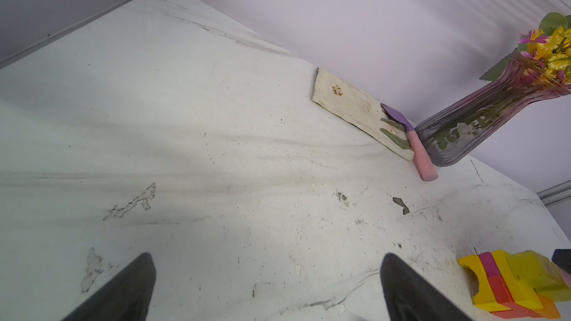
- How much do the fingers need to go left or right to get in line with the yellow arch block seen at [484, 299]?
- 28.7 centimeters right
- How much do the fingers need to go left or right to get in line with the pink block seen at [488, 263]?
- 30.3 centimeters right
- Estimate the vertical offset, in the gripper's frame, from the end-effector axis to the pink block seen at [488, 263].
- 19.3 centimeters down
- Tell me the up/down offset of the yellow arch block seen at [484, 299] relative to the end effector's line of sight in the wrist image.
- 22.4 centimeters down
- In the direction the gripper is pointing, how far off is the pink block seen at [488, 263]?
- 14.0 centimeters
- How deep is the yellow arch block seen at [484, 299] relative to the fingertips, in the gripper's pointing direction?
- 11.4 centimeters
